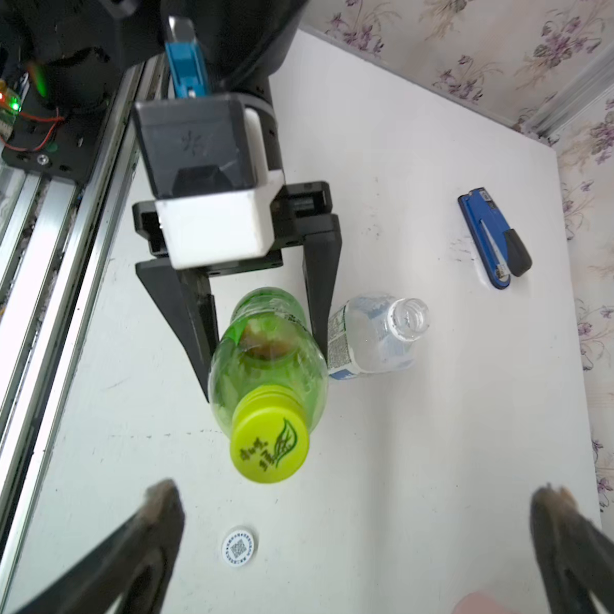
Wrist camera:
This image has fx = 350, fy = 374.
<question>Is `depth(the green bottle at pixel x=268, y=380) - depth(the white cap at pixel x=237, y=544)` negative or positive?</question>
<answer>Negative</answer>
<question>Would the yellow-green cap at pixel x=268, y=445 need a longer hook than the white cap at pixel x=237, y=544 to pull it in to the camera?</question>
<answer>No</answer>
